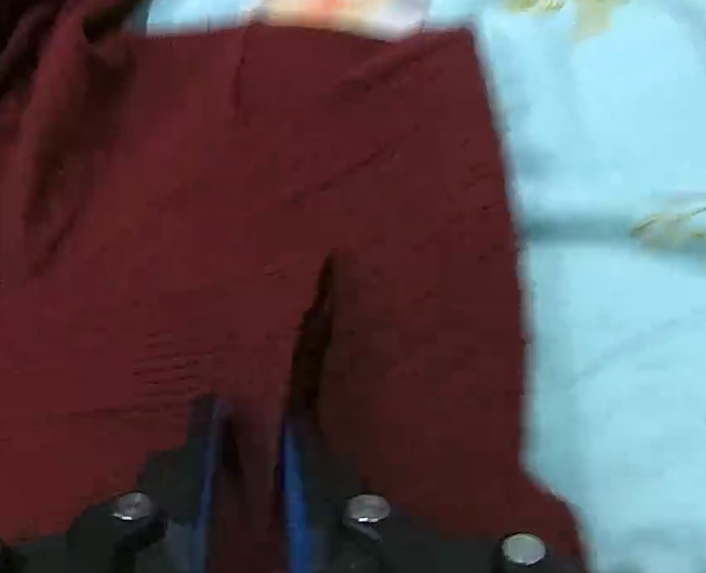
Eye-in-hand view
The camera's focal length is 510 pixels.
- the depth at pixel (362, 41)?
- 17.4 centimetres
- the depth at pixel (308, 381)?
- 12.9 centimetres
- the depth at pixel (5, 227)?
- 19.8 centimetres
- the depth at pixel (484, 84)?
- 15.6 centimetres
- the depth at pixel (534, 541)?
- 7.3 centimetres
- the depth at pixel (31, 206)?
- 19.2 centimetres
